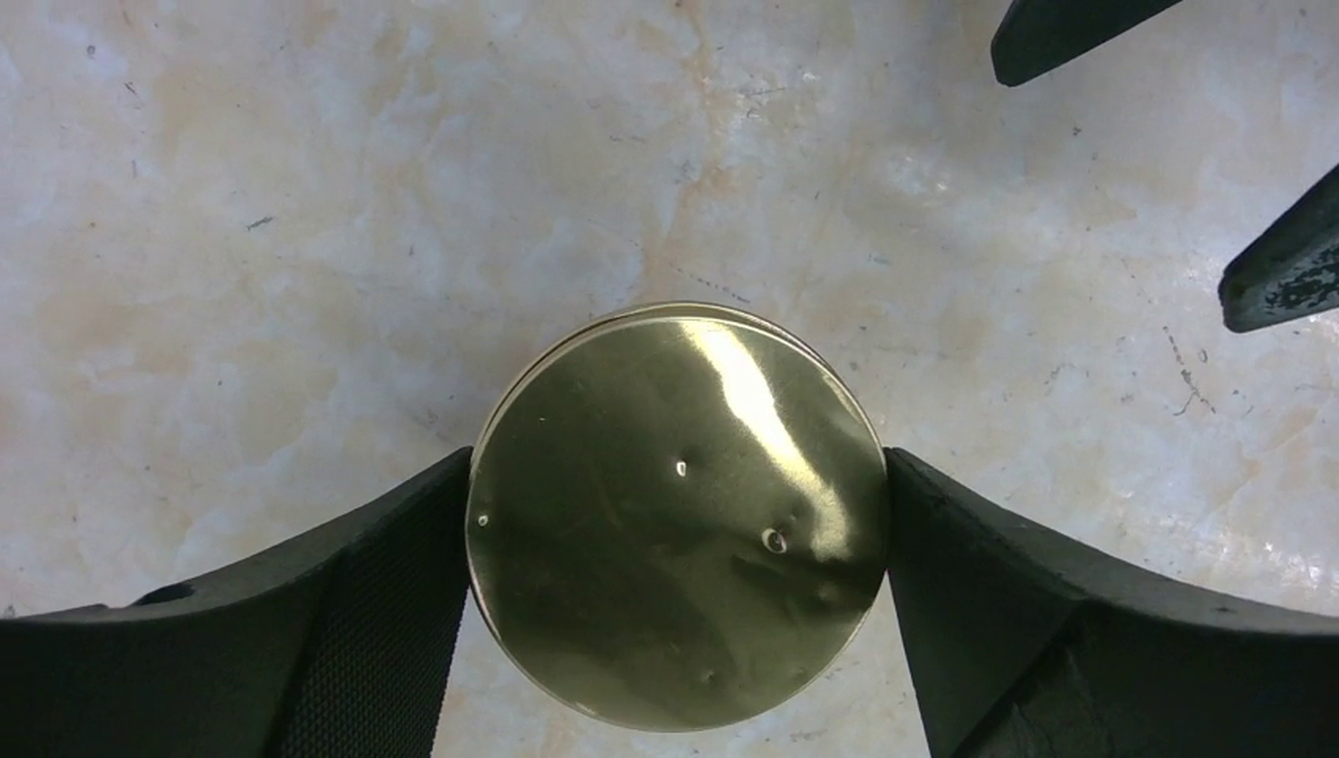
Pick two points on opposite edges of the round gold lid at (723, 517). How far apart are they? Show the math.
Real size: about 7.7 cm
Edge pixels: (468, 517), (886, 517)
Size in pixels = 886 - 468 = 418 px
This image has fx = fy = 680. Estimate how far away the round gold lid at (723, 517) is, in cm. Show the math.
Depth = focal length * real size / size in pixels = 680 * 7.7 / 418 = 12.5 cm
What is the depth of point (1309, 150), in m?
0.197
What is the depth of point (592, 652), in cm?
12.6
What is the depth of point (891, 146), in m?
0.188
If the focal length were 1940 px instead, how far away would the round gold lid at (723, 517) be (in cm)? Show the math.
Depth = focal length * real size / size in pixels = 1940 * 7.7 / 418 = 35.7 cm
